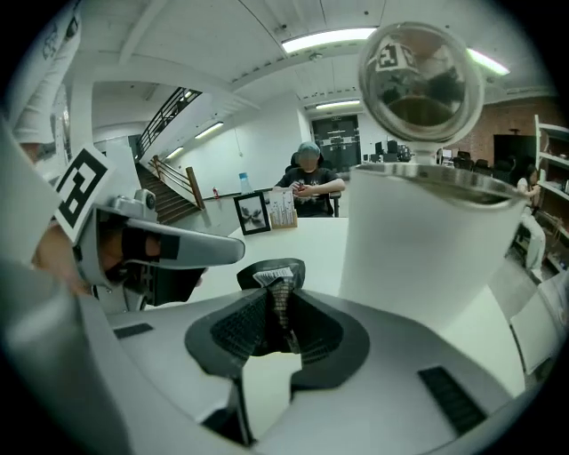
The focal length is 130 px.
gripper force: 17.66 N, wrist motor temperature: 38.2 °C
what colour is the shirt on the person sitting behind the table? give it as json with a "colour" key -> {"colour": "black"}
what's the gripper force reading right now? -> it's 17.66 N
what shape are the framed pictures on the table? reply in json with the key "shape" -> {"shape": "rectangular"}
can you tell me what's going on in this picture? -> a fisheye view over a gripper's dark jaws shows a white table with a big white container and two framed pictures on it, with someone sitting behind it in an office-like room with stairs.
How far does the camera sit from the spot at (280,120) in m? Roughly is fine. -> 3.1 m.
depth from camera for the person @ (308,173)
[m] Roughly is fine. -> 1.2 m.
